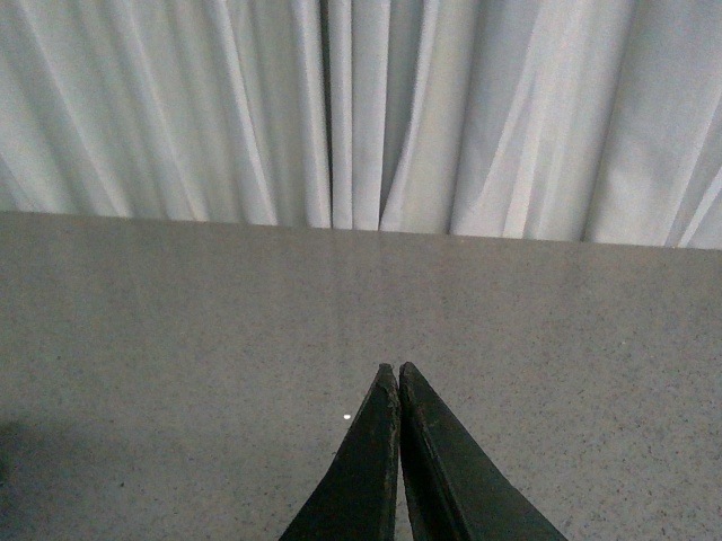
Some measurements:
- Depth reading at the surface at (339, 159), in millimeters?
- Along the camera's viewing axis, the surface at (339, 159) is 607 millimeters out.
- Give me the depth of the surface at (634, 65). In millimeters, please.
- The photo places the surface at (634, 65) at a depth of 492 millimeters.
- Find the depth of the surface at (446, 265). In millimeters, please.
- From where the picture was taken, the surface at (446, 265) is about 576 millimeters away.
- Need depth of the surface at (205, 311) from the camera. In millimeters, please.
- The depth of the surface at (205, 311) is 508 millimeters.
